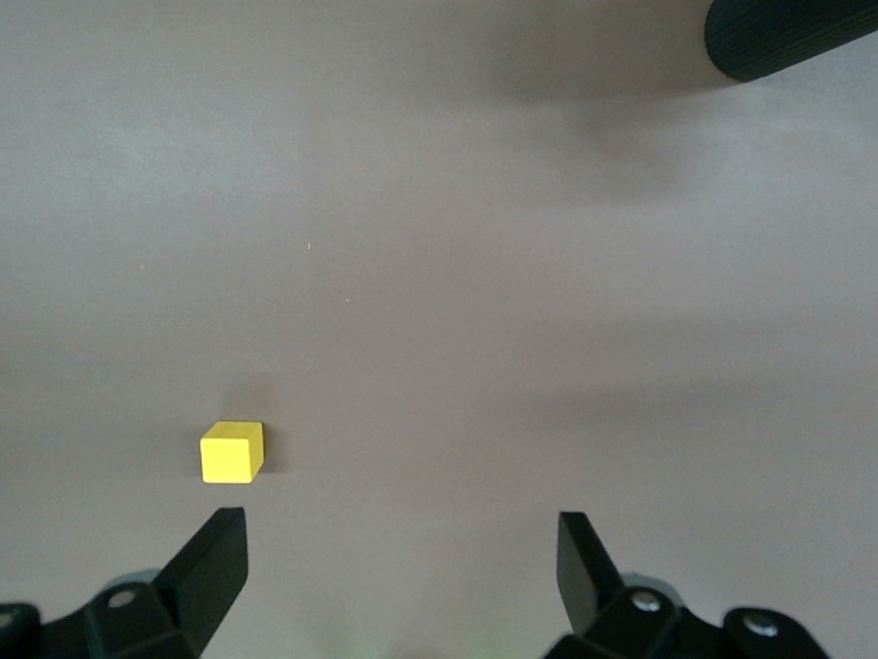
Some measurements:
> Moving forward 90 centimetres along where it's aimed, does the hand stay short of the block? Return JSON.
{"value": false}
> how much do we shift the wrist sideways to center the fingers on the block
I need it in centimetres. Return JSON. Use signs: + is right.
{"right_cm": -20}
